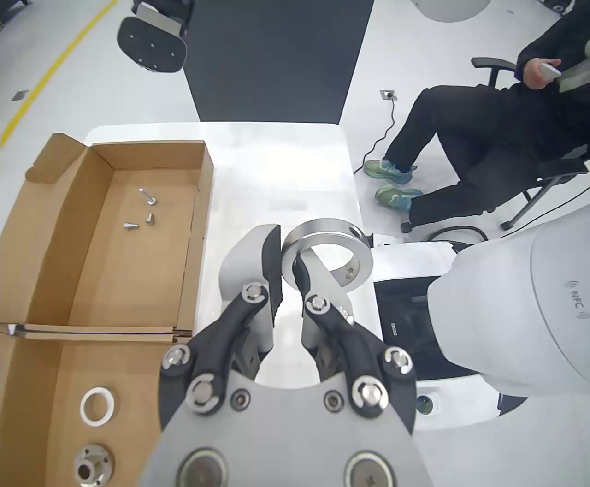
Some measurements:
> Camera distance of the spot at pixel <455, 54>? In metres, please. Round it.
Approx. 2.09 metres
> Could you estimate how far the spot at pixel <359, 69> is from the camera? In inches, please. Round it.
Approx. 72 inches
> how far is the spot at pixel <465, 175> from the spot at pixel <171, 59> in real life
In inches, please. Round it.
Approx. 42 inches
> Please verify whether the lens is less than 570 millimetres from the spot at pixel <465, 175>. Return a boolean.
False
